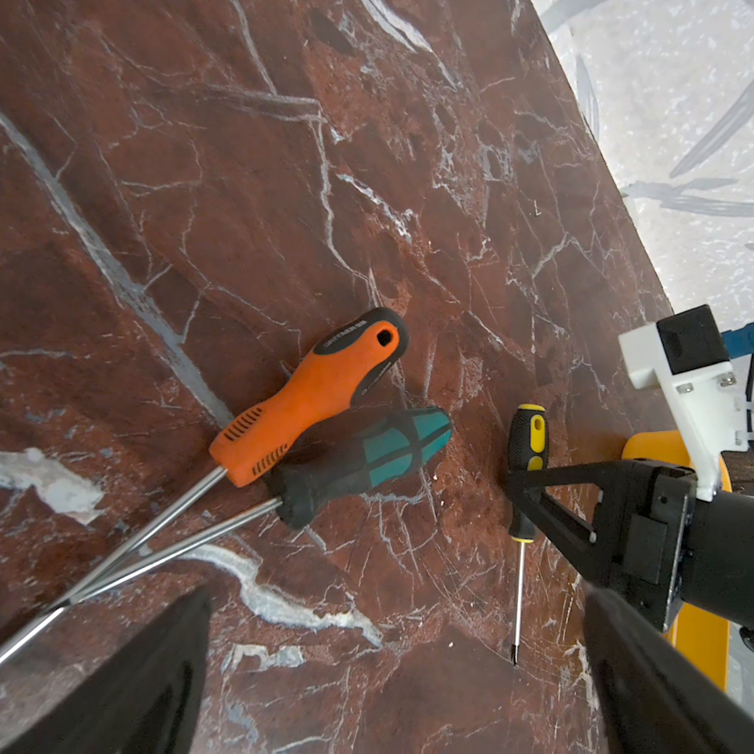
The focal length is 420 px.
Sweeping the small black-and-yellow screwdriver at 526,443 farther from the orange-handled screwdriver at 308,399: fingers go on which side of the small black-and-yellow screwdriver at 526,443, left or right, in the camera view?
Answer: Left
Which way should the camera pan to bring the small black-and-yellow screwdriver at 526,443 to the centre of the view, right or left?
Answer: Right
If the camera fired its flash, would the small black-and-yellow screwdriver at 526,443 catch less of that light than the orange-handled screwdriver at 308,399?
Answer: Yes
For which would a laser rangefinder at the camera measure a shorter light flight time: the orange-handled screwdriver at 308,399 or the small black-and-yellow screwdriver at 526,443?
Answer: The orange-handled screwdriver
